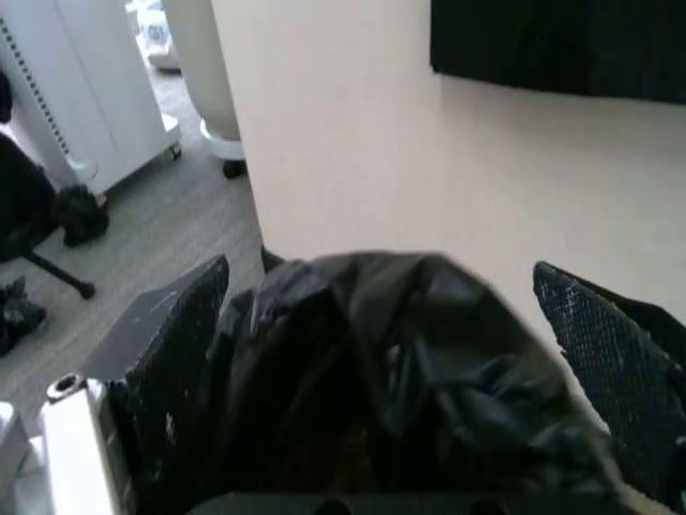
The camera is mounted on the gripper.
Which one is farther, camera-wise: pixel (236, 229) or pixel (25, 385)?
Pixel (236, 229).
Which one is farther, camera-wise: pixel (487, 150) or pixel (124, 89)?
Pixel (124, 89).
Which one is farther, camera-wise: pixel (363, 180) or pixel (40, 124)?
Pixel (40, 124).
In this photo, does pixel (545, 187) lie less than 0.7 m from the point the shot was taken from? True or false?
True.
